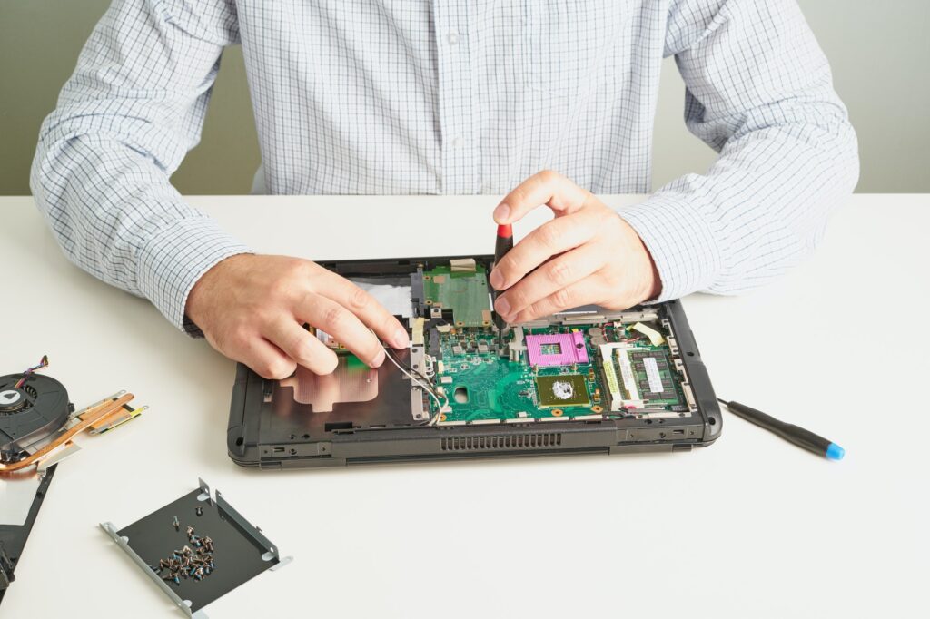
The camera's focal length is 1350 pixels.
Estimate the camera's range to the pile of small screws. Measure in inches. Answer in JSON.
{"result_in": 36.1}

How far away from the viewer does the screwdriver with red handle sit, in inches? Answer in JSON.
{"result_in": 42.4}

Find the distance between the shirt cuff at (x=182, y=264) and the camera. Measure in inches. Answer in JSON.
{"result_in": 43.7}

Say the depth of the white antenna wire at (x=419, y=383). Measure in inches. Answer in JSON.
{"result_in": 39.8}

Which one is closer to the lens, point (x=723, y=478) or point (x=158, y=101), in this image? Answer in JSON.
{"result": "point (x=723, y=478)"}

